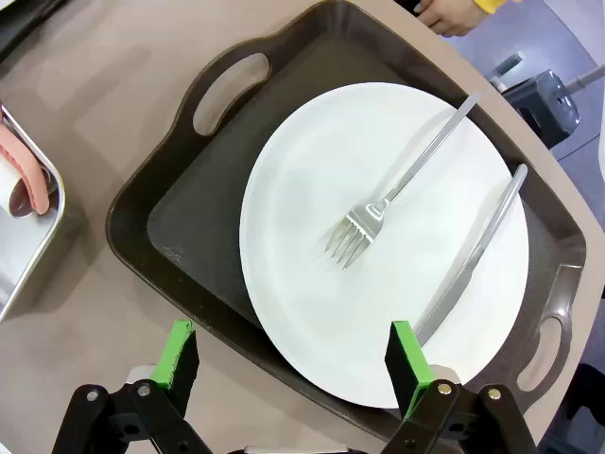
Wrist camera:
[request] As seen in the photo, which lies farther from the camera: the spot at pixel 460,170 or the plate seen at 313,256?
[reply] spot at pixel 460,170
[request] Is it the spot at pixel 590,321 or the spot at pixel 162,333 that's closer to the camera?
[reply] spot at pixel 162,333
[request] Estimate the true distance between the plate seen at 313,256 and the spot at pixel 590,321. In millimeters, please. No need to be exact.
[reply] 381
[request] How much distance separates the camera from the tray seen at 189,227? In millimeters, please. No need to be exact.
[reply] 238
